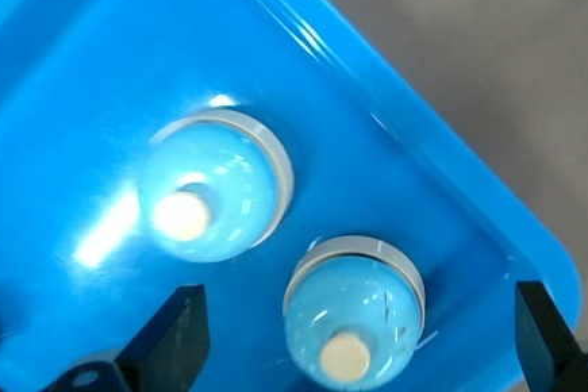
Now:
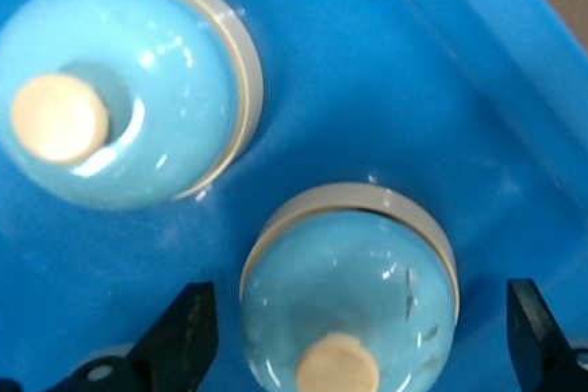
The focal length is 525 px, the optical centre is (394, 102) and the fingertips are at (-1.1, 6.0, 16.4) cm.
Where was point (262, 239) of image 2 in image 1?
[298, 274]
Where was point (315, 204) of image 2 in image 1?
[331, 252]
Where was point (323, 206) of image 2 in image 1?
[336, 253]
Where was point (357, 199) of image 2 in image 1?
[358, 248]
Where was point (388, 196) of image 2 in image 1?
[380, 245]
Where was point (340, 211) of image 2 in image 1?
[346, 256]
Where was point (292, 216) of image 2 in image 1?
[317, 260]
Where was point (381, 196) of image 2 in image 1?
[375, 245]
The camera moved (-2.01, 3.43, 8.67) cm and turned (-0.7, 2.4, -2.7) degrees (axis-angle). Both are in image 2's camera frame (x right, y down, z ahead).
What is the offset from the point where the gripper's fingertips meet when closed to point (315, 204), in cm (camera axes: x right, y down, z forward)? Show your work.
Same point in image 1: (331, 252)
Lens distortion: small
Corrected for the turn = (331, 252) rotated by (0.7, -2.4, 2.7) degrees = (302, 242)
Parallax in y = 242 - 204 = 38 px
Pixels from centre = 242 - 102 = 140 px
Depth = (focal length * move down - pixels from centre * move ahead) / parallax = (525 * 3.43 - 140 * 8.67) / 38 = (1800.75 - 1213.8) / 38 = 586.95 / 38 = 15.4 cm
Right of the camera = (x - centre x) * depth / focal length = (315 - 394) * 15.4 / 525 = -2.3 cm
Down from the camera = (y - centre y) * depth / focal length = (204 - 102) * 15.4 / 525 = 3.0 cm
From the fingertips = (right, down, depth) - fingertips = (-2.3, 3.0, 15.4) - (-1.1, 6.0, 16.4) = (-1.2, -3.0, -1.0) cm
Is that point where the fingertips would close? no
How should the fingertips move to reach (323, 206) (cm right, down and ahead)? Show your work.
Same point in image 1: (336, 253)
Lens distortion: small, but the point shifts too little to triangulate reliably
Depth: about 14.9 cm
Right of the camera = (x - centre x) * depth / focal length = (323 - 394) * 14.9 / 525 = -2.0 cm
Down from the camera = (y - centre y) * depth / focal length = (206 - 102) * 14.9 / 525 = 3.0 cm
From the fingertips = (right, down, depth) - fingertips = (-2.0, 3.0, 14.9) - (-1.1, 6.0, 16.4) = (-0.9, -3.0, -1.5) cm
Is that point where the fingertips would close? no
